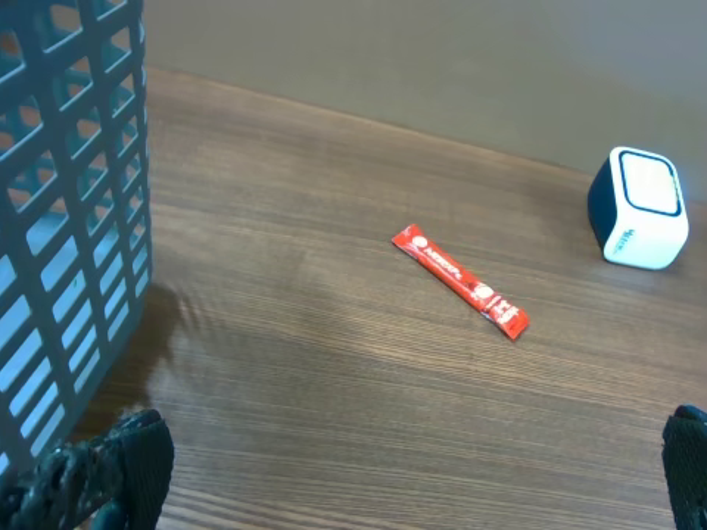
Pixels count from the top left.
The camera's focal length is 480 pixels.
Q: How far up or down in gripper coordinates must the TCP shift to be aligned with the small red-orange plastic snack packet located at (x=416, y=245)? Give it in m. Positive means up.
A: -0.119
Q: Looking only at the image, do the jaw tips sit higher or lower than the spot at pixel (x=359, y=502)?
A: higher
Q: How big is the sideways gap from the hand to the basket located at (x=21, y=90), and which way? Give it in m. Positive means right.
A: -0.132
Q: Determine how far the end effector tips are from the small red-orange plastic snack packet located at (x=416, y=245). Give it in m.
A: 0.386
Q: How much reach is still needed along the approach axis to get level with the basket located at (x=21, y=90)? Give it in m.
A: 0.096
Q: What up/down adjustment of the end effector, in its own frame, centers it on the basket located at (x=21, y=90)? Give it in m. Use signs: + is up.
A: 0.055
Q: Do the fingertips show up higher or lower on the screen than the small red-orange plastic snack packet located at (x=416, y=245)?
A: lower
